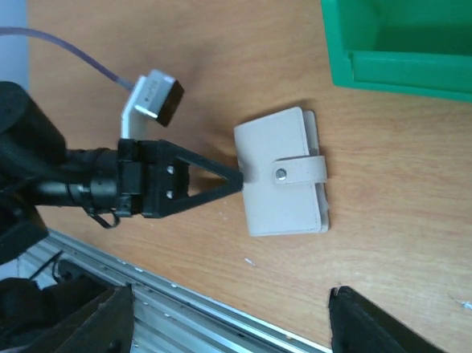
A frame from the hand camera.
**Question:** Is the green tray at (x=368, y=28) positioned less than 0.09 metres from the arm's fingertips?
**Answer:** No.

